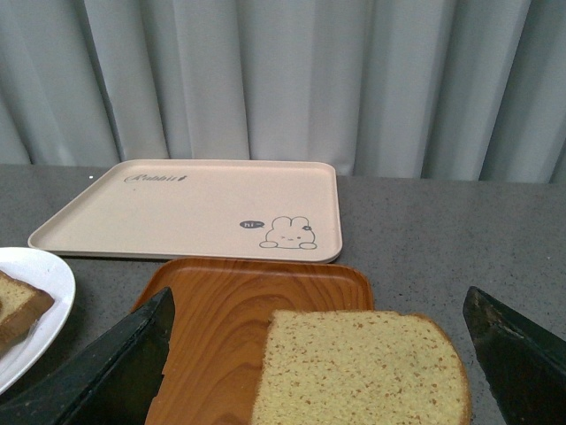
Which is nearer in depth, point 73,325 or point 45,123?
Point 73,325
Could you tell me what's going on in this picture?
A gripper's dark fingers frame a slice of bread on a brown tray, with a cream tray behind it and a plate holding more bread to the left, all on a dark surface in front of a pale curtain.
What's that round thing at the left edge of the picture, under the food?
A white plate
need distance the wooden tray near 222,310 to point 113,305
I need it in centimetres. No need to be exact. Spell it out.
Eleven centimetres
Work out whether the wooden tray near 222,310 or point 467,104 is the more distant one.
Point 467,104
Which is nearer to the camera, would you say: point 82,404 or point 113,305?
Point 82,404
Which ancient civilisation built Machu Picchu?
The Inca
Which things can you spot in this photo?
I can see a cream tray with a bunny drawing, a brown wooden tray, two pieces of bread, a white plate, a dark speckled surface, a pale curtain and dark gripper fingers.
